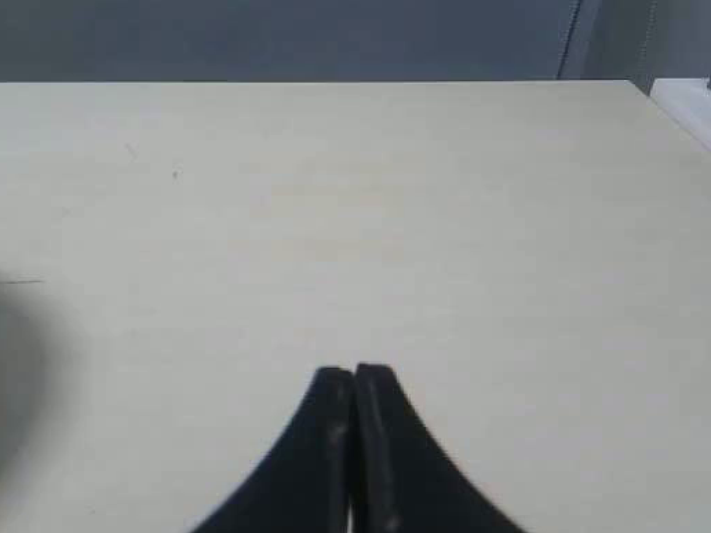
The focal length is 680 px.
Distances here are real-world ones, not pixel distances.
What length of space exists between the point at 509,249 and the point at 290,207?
156 millimetres

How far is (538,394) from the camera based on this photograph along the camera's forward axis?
35.9 centimetres

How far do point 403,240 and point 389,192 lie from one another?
6.0cm

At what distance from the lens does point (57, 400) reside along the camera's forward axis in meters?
0.342

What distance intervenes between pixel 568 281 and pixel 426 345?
113mm

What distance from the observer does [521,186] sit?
1.716ft

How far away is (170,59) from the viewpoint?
876 mm

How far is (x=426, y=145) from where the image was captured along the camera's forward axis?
22.37 inches

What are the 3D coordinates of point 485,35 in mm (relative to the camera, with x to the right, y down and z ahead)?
(182, -323, 936)

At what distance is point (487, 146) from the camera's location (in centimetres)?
57.2

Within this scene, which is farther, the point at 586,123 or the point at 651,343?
the point at 586,123

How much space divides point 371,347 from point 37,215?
0.249 meters

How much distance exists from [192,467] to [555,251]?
0.897 feet

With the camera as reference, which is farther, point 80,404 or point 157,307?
point 157,307

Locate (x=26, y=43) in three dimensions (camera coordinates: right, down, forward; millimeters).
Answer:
(-404, -275, 831)

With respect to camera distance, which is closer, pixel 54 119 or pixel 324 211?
pixel 324 211

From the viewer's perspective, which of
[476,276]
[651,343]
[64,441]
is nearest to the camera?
[64,441]

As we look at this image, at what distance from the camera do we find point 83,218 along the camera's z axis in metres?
0.461

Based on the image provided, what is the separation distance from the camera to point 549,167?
54.9 cm

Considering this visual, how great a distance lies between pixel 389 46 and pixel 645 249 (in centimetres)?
56.0

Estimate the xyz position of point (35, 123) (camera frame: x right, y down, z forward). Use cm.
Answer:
(-26.5, -11.9, 56.2)

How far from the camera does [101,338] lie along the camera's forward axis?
376 millimetres

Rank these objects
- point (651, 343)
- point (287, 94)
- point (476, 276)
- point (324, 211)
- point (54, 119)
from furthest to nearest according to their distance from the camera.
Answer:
point (287, 94) > point (54, 119) > point (324, 211) > point (476, 276) > point (651, 343)
